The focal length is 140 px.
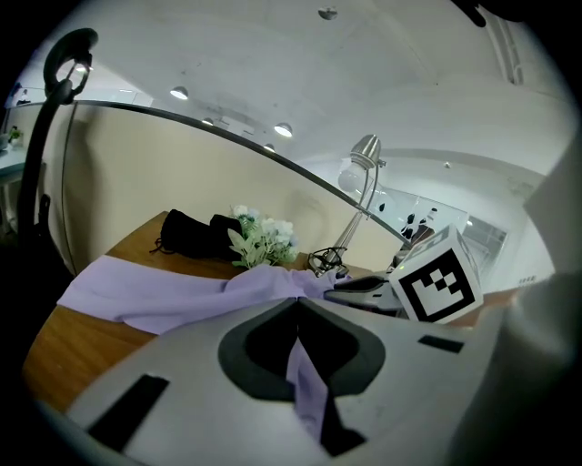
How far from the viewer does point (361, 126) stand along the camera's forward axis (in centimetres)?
220.5

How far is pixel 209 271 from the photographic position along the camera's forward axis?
0.24 m

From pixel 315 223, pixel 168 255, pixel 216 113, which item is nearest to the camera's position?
pixel 168 255

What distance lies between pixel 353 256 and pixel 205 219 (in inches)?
25.20

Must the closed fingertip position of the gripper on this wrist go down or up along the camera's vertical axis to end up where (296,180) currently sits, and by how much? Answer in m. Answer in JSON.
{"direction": "up", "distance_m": 0.213}

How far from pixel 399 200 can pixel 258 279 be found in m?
4.25

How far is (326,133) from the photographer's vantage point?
3264 mm

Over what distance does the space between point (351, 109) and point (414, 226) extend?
3136mm

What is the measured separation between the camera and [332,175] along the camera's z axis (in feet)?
11.01

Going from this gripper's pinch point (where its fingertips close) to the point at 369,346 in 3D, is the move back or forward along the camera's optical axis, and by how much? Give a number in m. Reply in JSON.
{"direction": "back", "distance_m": 0.065}

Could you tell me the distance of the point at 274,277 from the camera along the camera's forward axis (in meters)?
0.24

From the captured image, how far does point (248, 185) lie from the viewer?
378 millimetres

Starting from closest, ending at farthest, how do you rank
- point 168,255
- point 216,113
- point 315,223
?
point 168,255 < point 315,223 < point 216,113

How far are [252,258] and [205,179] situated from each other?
0.26m

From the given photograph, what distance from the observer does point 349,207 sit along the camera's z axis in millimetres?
526

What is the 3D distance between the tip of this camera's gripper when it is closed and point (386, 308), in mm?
96

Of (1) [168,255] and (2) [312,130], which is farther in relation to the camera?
(2) [312,130]

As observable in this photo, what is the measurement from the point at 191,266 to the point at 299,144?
4925 millimetres

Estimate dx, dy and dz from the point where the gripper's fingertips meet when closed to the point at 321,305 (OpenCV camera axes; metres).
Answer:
(0.012, 0.000, -0.019)

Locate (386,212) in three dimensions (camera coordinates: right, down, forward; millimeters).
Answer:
(2616, -524, 3420)

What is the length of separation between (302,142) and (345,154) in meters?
1.95

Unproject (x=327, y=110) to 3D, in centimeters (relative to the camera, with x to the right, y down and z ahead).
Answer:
(85.1, -303.7, 274.2)

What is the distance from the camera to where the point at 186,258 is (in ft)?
0.76

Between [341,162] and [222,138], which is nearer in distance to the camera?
[222,138]

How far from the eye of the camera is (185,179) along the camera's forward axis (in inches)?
12.31

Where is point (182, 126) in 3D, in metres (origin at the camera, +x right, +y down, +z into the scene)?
(-0.302, -0.282, 0.255)
